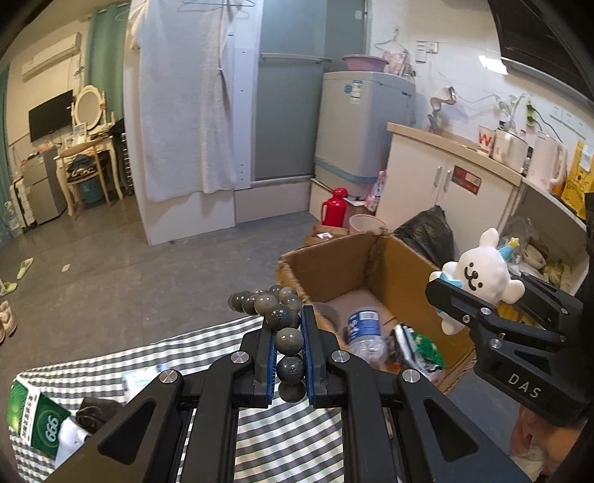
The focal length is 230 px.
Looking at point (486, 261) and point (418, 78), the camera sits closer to point (486, 261).
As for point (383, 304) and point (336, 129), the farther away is point (336, 129).
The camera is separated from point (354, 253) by 399 millimetres.
